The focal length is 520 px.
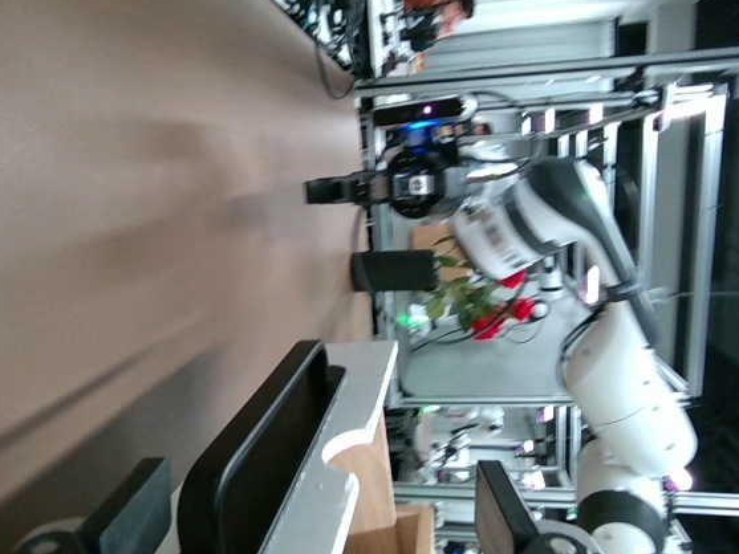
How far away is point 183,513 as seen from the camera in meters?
0.174

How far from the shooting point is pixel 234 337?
545 mm

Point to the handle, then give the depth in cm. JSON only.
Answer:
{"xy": [256, 467], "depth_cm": 21.7}

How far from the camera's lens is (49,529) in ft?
0.386

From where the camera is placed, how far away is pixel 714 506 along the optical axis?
1.475 meters

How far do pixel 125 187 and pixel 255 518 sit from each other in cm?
26.5

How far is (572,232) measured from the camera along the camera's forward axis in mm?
555

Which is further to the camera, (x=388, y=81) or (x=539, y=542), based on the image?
(x=388, y=81)

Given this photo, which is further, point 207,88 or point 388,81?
point 388,81

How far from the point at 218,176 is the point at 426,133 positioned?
221 mm

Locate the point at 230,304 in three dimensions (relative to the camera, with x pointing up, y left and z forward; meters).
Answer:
(-0.028, 0.146, 0.536)

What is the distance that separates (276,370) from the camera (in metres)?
0.268

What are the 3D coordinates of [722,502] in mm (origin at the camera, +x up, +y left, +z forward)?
(-640, -997, 1466)

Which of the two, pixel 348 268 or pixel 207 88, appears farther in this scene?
pixel 348 268

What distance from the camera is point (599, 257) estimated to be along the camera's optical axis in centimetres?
57.5

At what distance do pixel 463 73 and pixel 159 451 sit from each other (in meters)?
1.157

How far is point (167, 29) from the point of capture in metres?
0.427

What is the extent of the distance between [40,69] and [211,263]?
0.236 m
